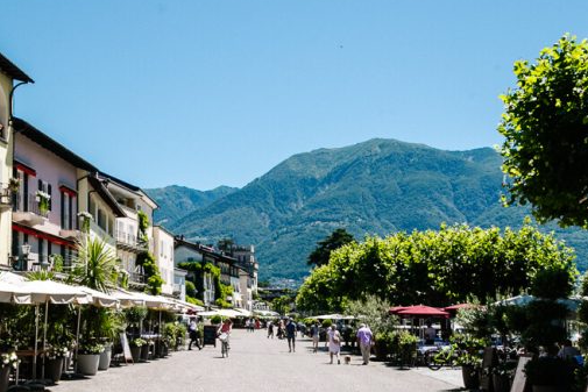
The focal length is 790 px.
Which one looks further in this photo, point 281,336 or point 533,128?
point 281,336

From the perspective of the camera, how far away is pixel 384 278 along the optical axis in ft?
188

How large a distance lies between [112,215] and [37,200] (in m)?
16.7

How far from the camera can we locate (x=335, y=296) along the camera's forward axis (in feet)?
246

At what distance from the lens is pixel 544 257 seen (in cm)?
4099

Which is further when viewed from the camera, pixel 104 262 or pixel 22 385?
pixel 104 262

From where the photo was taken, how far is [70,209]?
44.3m

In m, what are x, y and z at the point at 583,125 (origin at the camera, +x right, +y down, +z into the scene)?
(4.90, -1.19, 13.85)

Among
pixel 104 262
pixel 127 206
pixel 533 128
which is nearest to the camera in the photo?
pixel 533 128

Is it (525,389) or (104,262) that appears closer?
(525,389)

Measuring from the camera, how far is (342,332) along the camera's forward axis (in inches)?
2449

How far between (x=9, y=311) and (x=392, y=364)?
20322 mm

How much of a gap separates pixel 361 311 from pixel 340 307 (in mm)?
35747

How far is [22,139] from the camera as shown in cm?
3804

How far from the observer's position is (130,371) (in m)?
25.6

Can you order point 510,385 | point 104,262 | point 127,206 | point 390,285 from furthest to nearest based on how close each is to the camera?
1. point 127,206
2. point 390,285
3. point 104,262
4. point 510,385

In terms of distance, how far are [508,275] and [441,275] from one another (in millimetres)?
3522

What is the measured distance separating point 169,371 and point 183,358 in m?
9.81

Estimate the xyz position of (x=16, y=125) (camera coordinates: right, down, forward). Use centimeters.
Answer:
(-1286, -329, 3625)

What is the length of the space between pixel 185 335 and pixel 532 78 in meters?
36.1

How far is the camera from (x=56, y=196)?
4239cm

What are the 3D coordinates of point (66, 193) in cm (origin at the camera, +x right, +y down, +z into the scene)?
(-1275, -12, 4378)

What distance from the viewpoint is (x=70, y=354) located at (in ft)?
75.8
